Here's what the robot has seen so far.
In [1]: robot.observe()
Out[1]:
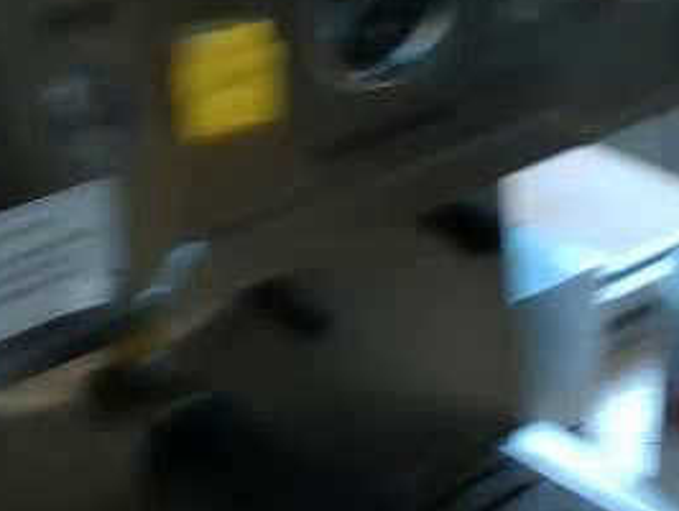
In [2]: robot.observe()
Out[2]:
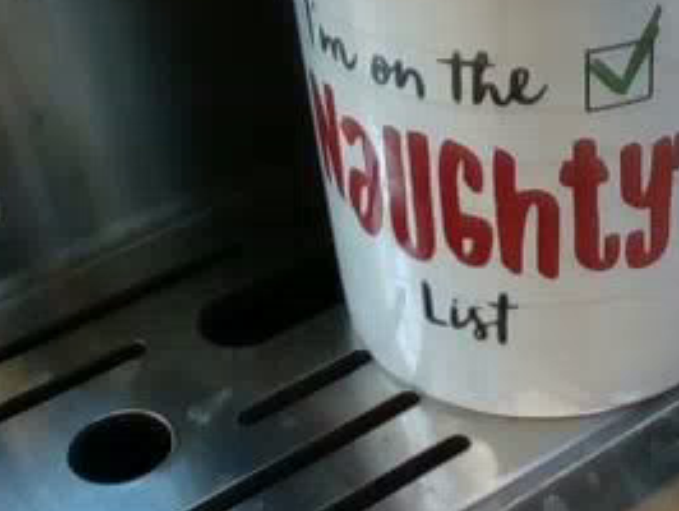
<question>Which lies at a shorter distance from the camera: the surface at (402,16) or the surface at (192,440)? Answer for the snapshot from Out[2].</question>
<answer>surface at (402,16)</answer>
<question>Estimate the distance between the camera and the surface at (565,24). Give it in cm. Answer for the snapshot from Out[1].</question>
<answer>36.8</answer>
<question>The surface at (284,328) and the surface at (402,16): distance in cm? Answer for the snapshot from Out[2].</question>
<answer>9.7</answer>
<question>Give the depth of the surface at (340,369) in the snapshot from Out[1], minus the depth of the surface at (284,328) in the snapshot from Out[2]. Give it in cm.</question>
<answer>19.8</answer>
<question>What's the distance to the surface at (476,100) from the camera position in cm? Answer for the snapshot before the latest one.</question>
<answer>35.8</answer>
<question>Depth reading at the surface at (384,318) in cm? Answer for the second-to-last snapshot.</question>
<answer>51.9</answer>
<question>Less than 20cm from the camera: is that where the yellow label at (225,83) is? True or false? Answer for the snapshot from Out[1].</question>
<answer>false</answer>
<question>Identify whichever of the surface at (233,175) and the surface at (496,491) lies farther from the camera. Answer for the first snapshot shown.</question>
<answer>surface at (496,491)</answer>
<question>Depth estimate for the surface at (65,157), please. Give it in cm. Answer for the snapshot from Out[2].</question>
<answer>32.2</answer>
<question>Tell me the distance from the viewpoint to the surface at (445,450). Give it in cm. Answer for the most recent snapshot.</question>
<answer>28.2</answer>
